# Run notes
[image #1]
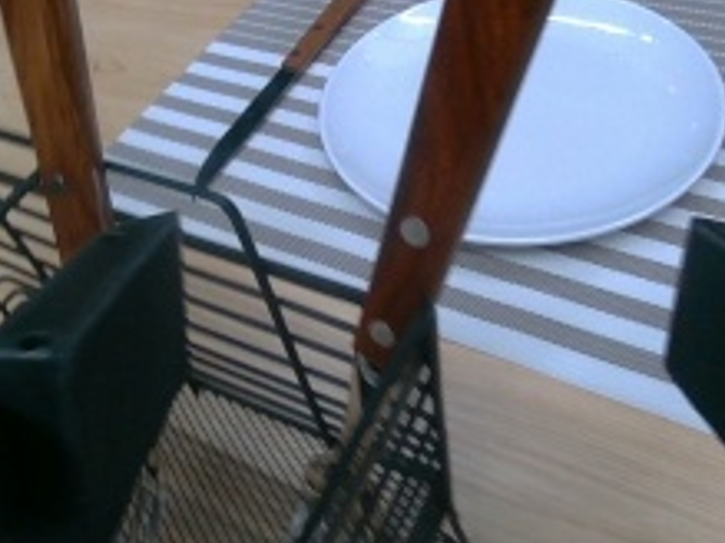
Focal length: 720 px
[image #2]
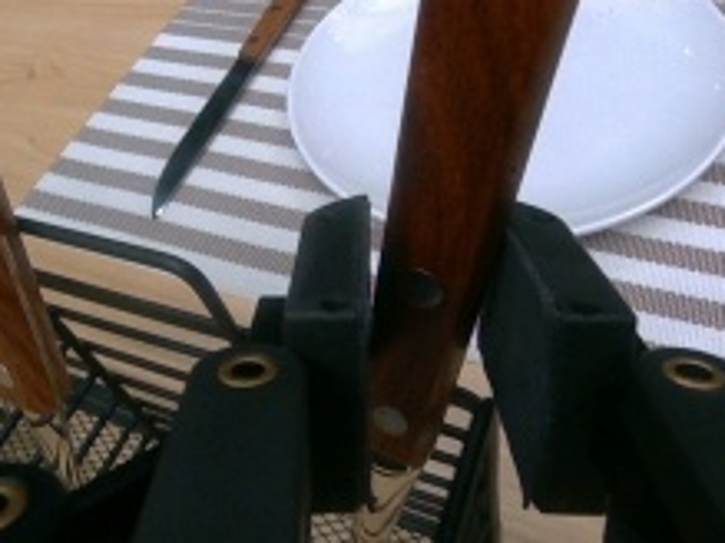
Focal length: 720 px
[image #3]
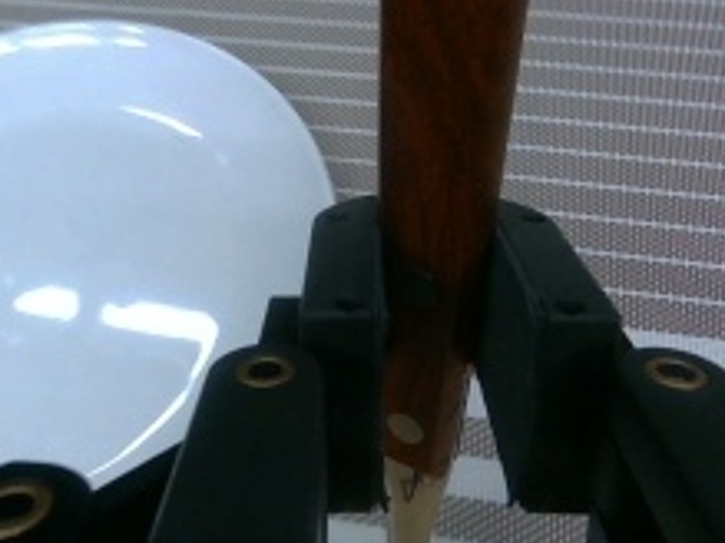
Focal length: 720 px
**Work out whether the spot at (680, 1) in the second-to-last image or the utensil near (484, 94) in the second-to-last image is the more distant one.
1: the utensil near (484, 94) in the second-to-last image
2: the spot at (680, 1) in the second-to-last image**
2

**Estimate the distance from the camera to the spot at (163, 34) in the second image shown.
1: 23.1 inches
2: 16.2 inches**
2

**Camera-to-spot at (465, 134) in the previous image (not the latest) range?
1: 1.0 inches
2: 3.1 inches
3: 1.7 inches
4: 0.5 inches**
2

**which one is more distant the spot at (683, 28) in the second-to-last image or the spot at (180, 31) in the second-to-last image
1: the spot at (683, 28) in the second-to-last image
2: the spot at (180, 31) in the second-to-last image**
2

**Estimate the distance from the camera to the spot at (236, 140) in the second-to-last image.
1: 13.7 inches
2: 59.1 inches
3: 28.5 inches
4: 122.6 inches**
1

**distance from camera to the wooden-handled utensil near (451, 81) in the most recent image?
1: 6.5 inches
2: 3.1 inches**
2

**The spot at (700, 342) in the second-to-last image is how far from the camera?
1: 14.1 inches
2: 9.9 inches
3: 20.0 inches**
2

